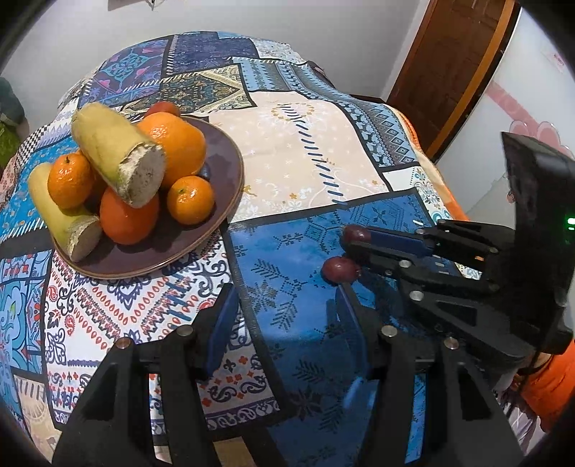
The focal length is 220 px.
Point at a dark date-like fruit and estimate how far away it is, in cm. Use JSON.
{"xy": [338, 269], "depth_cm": 14.5}
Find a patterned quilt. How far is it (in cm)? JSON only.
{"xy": [330, 159], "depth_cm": 21.6}
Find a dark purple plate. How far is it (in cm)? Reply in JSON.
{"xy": [170, 240], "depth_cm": 13.8}
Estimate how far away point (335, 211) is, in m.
0.19
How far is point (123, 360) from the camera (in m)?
0.05
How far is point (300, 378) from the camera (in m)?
0.11
